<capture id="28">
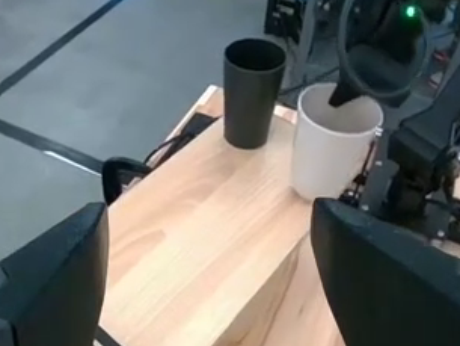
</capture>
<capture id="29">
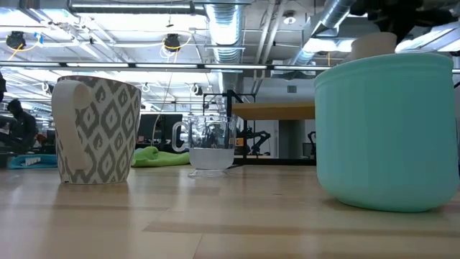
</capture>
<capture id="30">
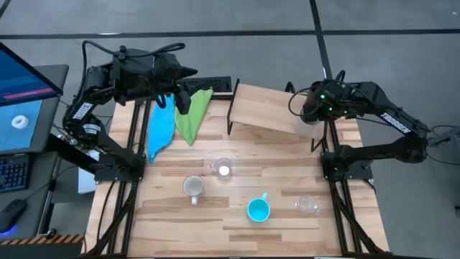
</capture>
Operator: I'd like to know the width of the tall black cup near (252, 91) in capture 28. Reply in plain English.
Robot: For the tall black cup near (252, 91) in capture 28, the width is 7 centimeters.
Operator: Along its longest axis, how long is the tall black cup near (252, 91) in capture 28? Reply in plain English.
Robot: Taking its longest dimension, the tall black cup near (252, 91) in capture 28 measures about 14 centimeters.
